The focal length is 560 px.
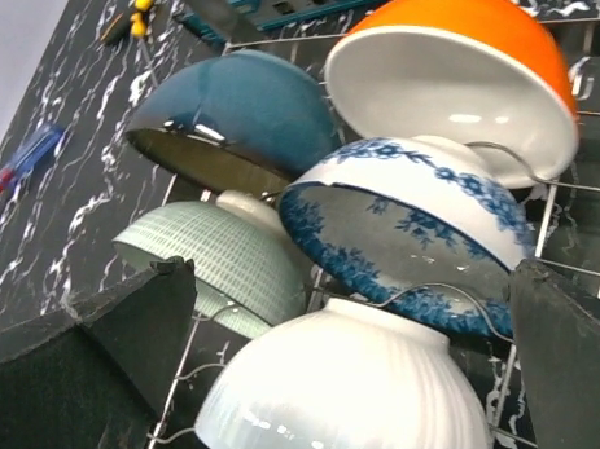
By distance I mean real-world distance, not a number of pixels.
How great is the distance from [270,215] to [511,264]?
151mm

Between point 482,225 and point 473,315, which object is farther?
point 473,315

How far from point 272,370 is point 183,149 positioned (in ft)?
0.565

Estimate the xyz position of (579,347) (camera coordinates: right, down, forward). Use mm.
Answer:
(49, 22, 93)

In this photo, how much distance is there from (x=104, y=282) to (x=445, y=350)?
0.388 metres

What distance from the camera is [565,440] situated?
0.101 meters

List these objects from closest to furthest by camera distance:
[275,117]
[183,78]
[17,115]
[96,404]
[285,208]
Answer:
1. [96,404]
2. [285,208]
3. [275,117]
4. [183,78]
5. [17,115]

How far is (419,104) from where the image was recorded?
0.258 m

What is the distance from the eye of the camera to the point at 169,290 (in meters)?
0.137

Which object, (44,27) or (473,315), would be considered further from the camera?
(44,27)

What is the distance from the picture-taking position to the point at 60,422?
93mm

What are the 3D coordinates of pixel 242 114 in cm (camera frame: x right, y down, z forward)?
(-2.6, -5.3, 27.4)

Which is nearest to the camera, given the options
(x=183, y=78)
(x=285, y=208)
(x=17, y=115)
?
(x=285, y=208)

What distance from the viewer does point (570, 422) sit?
0.098 meters

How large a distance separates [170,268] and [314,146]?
156 millimetres

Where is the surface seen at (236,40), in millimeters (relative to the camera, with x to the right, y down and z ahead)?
(-42, -125, 387)

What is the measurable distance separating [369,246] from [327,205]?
37 millimetres

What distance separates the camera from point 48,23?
0.810 m

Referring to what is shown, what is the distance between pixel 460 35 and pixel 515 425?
0.194m

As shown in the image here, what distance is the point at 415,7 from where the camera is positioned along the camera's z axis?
0.736ft

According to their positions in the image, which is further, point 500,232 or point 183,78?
point 183,78

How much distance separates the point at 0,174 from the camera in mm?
706

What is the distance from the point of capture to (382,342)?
0.208 meters
